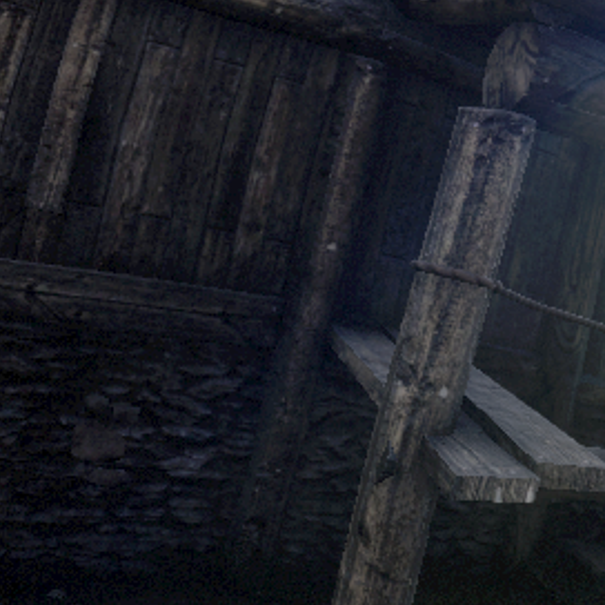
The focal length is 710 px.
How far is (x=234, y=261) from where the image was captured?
5.69m

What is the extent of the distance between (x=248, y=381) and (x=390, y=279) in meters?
1.43

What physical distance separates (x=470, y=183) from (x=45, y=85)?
3.17 metres

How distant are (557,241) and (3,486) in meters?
4.88

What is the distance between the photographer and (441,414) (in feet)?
12.2

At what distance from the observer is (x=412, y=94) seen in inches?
226

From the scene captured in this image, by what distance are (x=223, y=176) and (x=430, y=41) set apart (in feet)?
6.56

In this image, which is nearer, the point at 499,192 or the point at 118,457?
the point at 499,192

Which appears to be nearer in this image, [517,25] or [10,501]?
[517,25]

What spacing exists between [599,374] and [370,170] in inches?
120

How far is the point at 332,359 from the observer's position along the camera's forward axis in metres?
5.92

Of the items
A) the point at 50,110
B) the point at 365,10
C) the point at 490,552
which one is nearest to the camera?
the point at 50,110

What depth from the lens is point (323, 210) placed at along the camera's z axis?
5.68 metres

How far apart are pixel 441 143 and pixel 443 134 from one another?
0.25 feet

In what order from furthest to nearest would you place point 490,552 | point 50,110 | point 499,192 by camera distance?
point 490,552 > point 50,110 > point 499,192

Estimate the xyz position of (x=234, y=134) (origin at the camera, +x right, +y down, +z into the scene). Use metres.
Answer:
(-0.49, -1.30, 5.51)

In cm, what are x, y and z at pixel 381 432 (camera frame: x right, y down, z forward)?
(44, 69, 383)

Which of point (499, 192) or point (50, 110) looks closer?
point (499, 192)

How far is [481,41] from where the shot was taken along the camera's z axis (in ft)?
19.0

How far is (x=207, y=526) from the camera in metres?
5.93

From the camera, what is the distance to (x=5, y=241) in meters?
5.21

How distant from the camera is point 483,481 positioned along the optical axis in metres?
3.38

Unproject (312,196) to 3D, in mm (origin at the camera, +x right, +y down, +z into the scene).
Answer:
(106, -860, 5726)
